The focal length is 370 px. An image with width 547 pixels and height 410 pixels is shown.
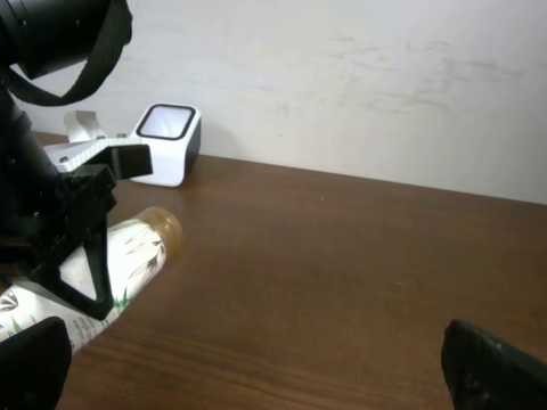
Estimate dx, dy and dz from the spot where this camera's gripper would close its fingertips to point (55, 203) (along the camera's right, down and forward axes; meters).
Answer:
(-0.113, -0.035, 0.100)

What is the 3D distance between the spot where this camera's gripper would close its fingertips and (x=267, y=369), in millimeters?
211

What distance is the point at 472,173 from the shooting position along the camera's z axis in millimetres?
599

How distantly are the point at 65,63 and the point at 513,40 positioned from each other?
55.5cm

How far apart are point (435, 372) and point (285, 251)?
18.8cm

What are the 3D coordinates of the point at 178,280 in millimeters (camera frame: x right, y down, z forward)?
(-94, 75, 361)

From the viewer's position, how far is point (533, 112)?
1.787ft

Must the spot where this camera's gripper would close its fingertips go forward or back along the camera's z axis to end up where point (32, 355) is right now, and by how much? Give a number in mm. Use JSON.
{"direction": "back", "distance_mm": 18}

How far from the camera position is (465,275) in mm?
419

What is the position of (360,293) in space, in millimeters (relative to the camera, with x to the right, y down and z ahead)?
(86, 88, 374)

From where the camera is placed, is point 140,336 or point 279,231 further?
point 279,231

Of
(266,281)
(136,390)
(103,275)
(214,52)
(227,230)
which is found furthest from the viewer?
(214,52)

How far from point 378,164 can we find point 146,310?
0.437 metres

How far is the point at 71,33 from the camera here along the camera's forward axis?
17.3 cm

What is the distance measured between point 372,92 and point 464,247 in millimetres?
256

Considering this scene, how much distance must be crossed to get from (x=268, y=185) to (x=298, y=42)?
215mm

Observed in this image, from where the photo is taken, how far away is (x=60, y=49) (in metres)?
0.174

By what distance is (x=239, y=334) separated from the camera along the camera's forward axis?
0.312m

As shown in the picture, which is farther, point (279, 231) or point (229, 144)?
point (229, 144)

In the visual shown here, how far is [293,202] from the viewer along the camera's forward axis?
1.736ft

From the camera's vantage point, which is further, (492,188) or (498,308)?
(492,188)

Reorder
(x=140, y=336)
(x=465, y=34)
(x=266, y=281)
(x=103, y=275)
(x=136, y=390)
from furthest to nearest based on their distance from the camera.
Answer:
(x=465, y=34), (x=266, y=281), (x=140, y=336), (x=136, y=390), (x=103, y=275)

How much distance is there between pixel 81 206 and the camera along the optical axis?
0.202 m

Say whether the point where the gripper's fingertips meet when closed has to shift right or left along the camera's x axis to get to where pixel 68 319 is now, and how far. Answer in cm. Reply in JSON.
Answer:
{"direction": "left", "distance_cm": 11.4}

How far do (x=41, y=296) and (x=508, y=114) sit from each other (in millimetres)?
614

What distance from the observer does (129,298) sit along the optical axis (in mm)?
254

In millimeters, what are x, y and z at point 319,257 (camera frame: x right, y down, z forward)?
(51, 59, 418)
